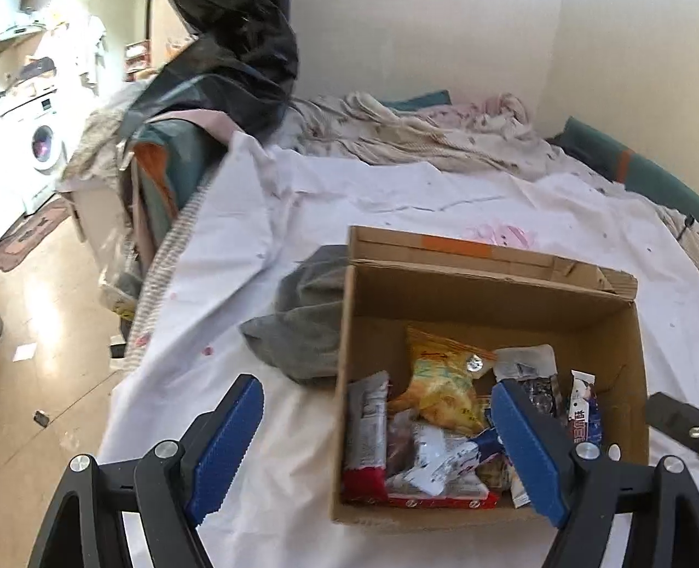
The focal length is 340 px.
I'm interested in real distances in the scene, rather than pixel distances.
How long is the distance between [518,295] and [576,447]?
8.58 inches

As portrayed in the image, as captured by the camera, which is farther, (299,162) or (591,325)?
(299,162)

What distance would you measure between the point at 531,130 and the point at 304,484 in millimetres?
1292

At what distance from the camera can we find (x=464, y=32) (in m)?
1.241

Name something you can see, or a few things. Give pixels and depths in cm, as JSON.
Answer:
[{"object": "yellow bag", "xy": [442, 384], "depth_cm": 24.8}, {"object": "grey garment", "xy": [302, 323], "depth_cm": 36.1}]

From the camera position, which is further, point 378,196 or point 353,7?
point 353,7

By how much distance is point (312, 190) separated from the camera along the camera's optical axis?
612 millimetres

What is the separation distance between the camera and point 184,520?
0.052 meters

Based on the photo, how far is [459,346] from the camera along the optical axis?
11.59 inches

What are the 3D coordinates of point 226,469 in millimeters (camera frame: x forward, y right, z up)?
(80, -35, -51)

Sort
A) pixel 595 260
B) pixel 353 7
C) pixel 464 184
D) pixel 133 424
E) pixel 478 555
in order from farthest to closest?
1. pixel 353 7
2. pixel 464 184
3. pixel 595 260
4. pixel 133 424
5. pixel 478 555

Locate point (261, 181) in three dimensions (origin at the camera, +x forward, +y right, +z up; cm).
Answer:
(53.6, -14.8, 17.1)

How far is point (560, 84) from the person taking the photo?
50.84 inches

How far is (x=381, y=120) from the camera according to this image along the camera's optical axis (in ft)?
3.443

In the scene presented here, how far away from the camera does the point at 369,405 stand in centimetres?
25.3

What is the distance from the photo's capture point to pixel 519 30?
1.206m

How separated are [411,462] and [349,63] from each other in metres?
1.614

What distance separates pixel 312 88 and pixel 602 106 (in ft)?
4.518
